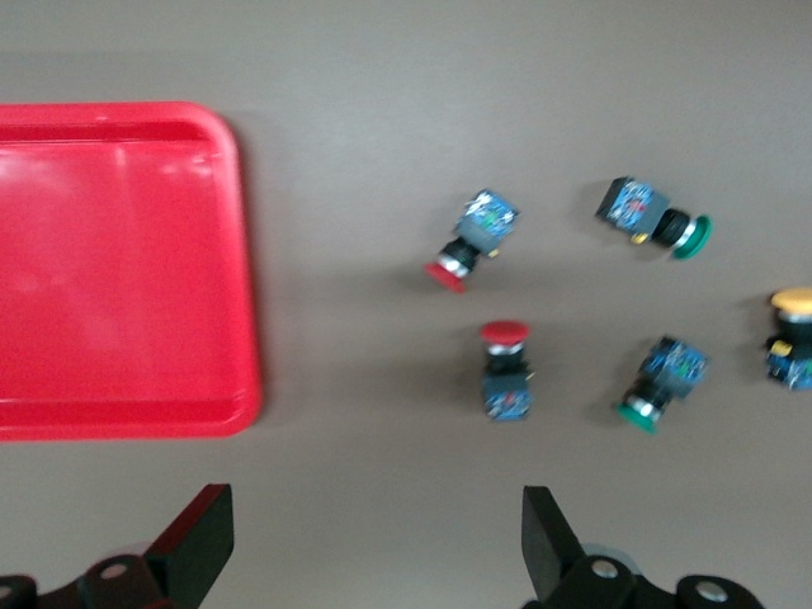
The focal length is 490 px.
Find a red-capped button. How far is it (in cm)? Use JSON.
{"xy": [505, 333], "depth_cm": 39.8}
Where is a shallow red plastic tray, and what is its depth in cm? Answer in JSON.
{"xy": [128, 336], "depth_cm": 41.9}
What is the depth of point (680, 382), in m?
0.401
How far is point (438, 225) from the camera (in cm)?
40.2
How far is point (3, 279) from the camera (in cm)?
40.9
